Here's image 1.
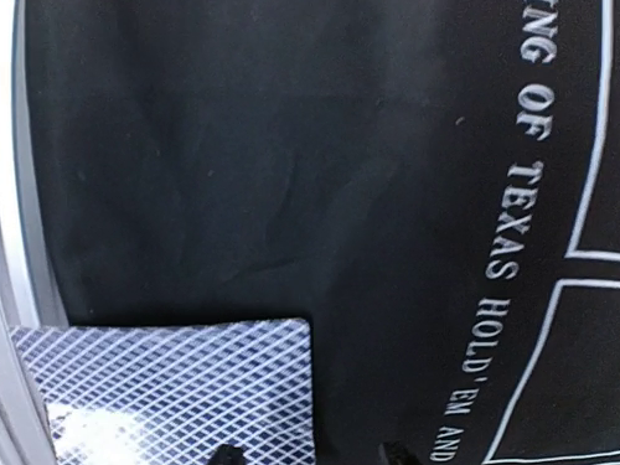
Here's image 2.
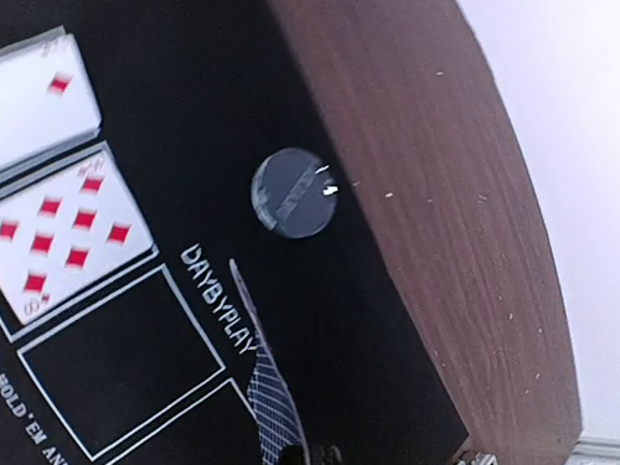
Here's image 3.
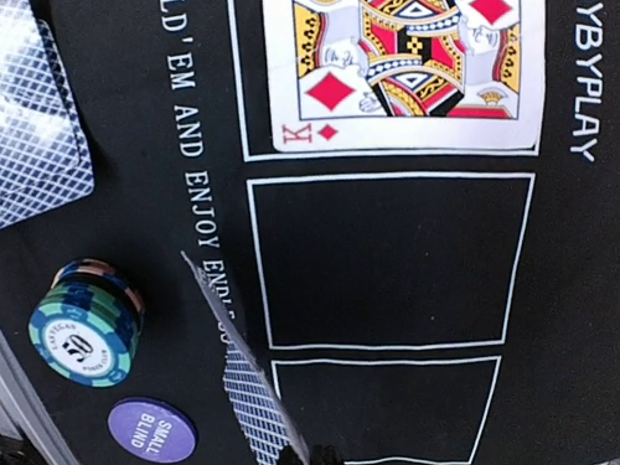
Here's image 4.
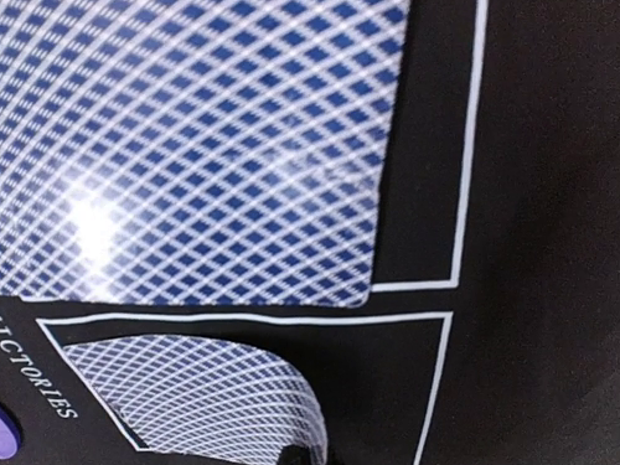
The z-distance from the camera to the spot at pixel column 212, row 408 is 9.8 centimeters.
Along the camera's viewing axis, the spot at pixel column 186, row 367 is 9.0 centimeters out.
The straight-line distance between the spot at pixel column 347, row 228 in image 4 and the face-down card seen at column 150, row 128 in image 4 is 3.5 centimeters.
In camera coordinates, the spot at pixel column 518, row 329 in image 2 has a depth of 44.0 centimeters.
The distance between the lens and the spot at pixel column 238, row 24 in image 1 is 7.5 centimeters.
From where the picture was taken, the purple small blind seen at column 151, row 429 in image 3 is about 18.7 centimeters away.
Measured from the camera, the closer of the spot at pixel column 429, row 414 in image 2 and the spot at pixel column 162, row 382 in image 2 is the spot at pixel column 162, row 382 in image 2.
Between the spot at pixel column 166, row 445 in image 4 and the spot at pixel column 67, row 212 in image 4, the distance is 8.8 centimeters.
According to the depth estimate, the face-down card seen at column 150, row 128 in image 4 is 5.9 centimeters from the camera.
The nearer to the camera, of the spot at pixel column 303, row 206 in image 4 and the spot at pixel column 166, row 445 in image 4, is the spot at pixel column 303, row 206 in image 4.
